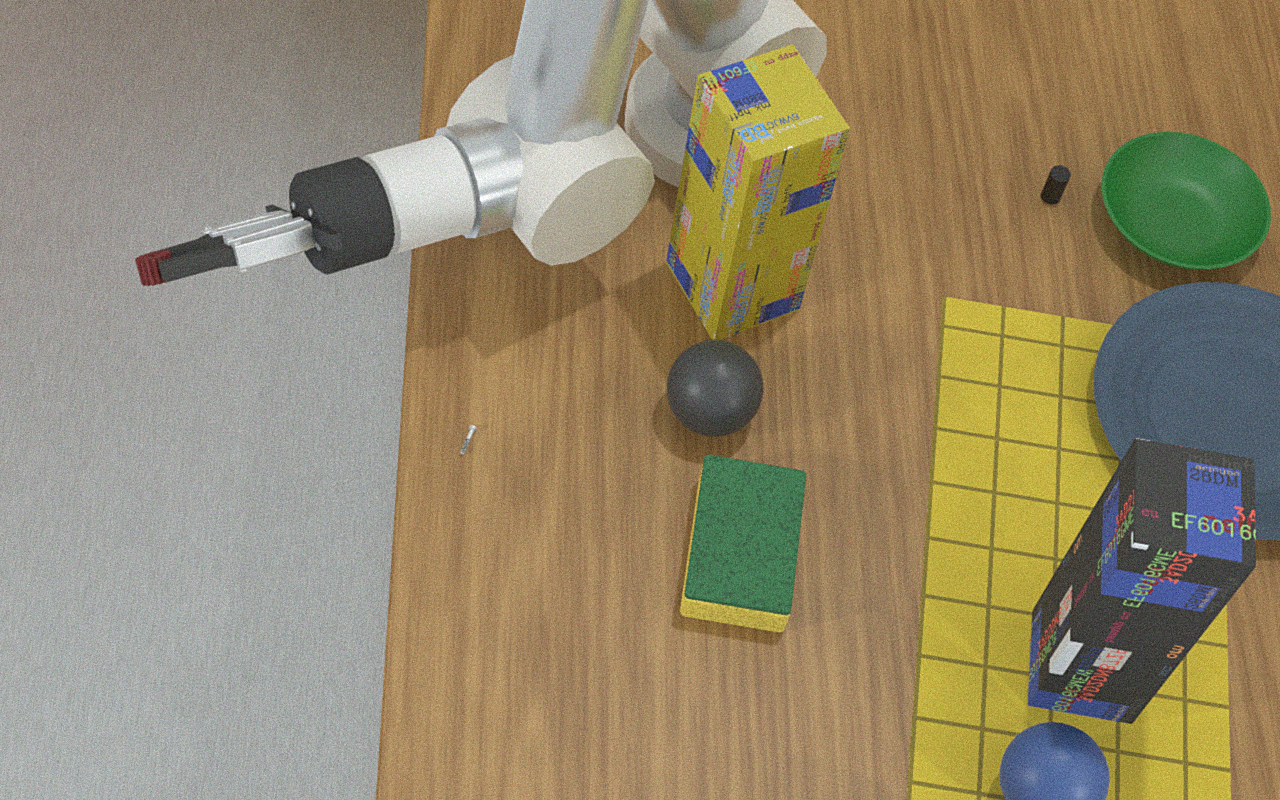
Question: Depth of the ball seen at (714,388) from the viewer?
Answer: 4.3 ft.

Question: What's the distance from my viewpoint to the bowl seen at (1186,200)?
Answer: 4.9 ft.

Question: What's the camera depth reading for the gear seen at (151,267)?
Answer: 4.0 ft.

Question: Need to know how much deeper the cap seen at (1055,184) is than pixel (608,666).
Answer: 0.7 ft.

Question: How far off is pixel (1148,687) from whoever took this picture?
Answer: 4.0 ft.

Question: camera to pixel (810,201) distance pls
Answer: 4.2 ft.

